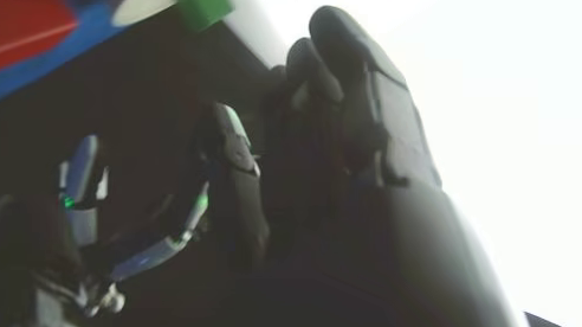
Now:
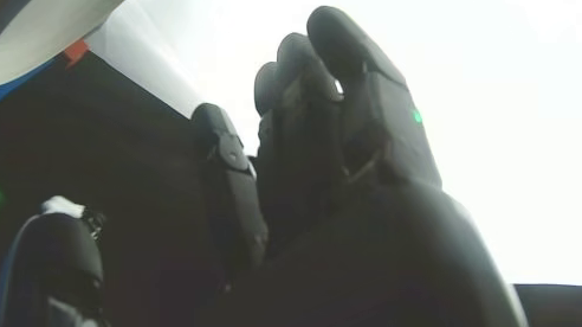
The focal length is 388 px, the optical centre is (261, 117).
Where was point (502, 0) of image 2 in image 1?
out of view
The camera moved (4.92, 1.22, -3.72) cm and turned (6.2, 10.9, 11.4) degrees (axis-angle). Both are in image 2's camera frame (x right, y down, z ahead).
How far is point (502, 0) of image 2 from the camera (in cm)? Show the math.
Match in image 1: out of view, so can't triangulate
Estimated depth ≈ 39.4 cm
